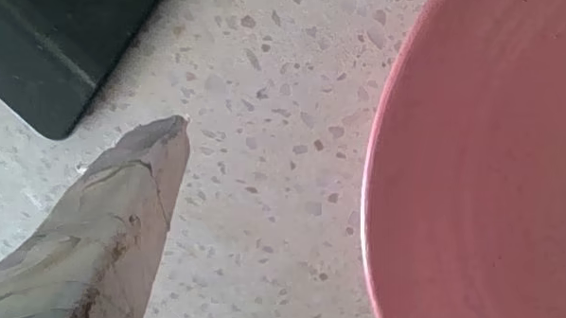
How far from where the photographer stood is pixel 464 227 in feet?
0.500

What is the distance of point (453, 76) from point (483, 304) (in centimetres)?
6.4

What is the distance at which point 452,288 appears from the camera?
0.157 m

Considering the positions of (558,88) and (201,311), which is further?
(201,311)

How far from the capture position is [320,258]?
199 millimetres

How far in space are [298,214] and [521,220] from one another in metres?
0.071

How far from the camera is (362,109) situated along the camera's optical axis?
0.563ft

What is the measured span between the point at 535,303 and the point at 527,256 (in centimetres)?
1.5

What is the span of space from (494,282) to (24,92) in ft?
0.490

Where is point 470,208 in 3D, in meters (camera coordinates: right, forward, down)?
(0.047, 0.151, 0.013)

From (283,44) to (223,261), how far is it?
8.0cm

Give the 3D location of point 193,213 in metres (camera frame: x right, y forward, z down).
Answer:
(-0.029, 0.207, 0.018)

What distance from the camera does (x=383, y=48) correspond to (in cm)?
16.2

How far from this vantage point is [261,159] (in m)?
0.191

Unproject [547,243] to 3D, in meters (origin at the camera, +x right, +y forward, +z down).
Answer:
(0.068, 0.152, 0.022)

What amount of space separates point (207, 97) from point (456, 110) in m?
0.079

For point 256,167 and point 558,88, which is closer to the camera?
point 558,88

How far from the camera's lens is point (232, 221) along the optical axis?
204 mm

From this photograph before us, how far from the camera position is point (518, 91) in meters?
0.138

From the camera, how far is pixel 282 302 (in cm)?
21.1
